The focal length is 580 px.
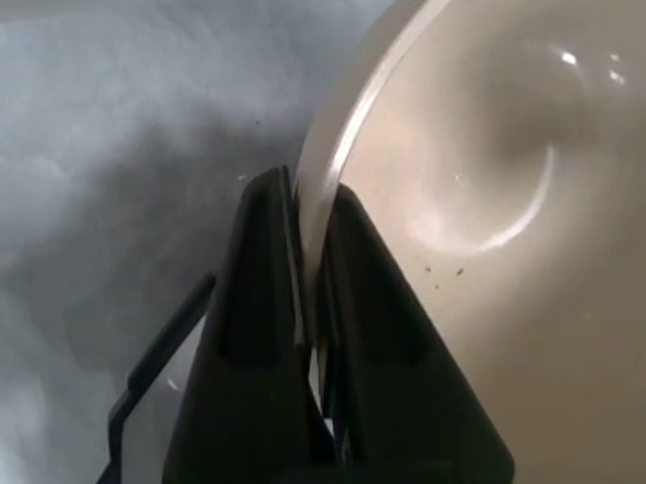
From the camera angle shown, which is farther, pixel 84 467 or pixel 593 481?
pixel 84 467

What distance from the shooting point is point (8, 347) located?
0.657 m

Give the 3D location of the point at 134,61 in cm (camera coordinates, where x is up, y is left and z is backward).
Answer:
(20.6, 21.6, -63.3)

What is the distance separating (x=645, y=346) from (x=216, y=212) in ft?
1.849

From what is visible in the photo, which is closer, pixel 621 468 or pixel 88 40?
pixel 621 468

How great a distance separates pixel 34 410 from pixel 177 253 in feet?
0.864

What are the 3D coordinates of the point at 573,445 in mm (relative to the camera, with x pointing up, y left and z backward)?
(-55, -67, -167)

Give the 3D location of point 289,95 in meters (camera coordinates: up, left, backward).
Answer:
(0.177, 0.042, -0.690)

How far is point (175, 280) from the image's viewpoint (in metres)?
0.694

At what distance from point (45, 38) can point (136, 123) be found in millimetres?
135

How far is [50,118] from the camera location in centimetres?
62.0

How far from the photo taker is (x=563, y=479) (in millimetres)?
162

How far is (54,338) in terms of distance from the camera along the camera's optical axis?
2.195ft

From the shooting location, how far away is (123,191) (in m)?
0.657

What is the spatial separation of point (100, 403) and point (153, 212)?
0.815 feet

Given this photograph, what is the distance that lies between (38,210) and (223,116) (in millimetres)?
242

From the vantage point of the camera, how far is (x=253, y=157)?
2.271ft

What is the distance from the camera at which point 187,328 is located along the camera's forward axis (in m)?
0.489

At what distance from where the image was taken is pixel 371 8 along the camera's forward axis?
2.290 ft

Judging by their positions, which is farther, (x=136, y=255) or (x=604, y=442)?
(x=136, y=255)
